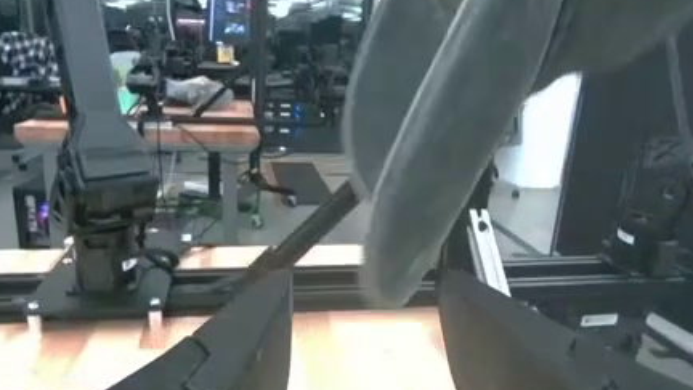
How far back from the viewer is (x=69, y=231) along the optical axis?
471 millimetres

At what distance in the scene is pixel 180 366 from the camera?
64 millimetres

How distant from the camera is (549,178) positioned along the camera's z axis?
11.796 feet

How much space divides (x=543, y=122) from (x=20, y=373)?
139.27 inches

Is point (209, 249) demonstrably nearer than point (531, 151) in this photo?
Yes

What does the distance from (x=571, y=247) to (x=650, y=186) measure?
7.295ft

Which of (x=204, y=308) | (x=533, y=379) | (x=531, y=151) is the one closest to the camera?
(x=533, y=379)

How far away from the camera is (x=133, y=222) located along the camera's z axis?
0.491 m

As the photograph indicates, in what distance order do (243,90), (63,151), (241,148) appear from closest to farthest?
(63,151) → (241,148) → (243,90)

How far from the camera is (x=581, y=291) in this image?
59.4cm

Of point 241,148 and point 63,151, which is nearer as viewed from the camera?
point 63,151

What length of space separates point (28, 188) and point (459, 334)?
2549 mm

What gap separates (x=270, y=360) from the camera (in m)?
0.078

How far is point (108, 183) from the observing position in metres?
0.453

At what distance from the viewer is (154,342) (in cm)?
45.7

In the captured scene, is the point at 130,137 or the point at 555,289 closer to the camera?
the point at 130,137

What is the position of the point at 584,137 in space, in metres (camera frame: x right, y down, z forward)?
(1.135, -0.275, 2.533)

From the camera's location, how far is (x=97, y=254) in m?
0.480

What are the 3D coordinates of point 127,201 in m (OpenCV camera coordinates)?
(-0.203, 0.006, 0.471)

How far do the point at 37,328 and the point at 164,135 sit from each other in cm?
132.6

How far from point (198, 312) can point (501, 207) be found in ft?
10.544

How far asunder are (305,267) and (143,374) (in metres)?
0.534

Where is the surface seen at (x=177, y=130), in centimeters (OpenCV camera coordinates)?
(-56.2, -21.3, 170.1)
